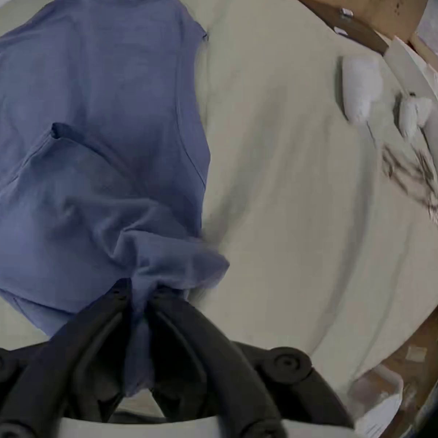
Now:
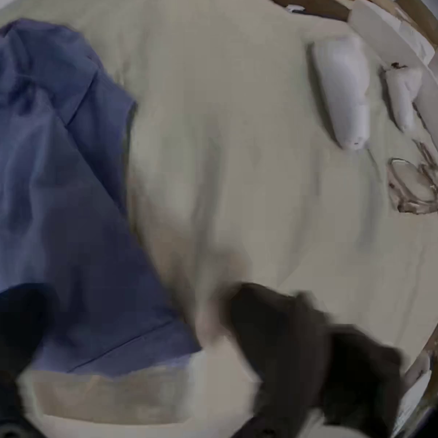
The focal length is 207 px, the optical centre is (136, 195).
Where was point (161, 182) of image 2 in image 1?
[229, 85]
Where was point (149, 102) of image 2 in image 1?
[225, 49]
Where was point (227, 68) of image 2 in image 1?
[277, 47]
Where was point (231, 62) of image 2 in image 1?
[280, 45]
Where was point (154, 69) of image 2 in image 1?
[230, 34]
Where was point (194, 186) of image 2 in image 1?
[248, 93]
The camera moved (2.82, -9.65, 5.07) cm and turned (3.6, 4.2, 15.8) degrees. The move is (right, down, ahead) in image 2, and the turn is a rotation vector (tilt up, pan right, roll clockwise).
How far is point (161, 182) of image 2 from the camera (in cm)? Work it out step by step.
Same point in image 1: (229, 85)
Lens distortion: too large to triangulate
Depth by eye ~ 11.5 cm
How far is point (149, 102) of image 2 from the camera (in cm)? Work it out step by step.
Same point in image 1: (225, 49)
Lens distortion: too large to triangulate
Depth by eye ~ 13.2 cm
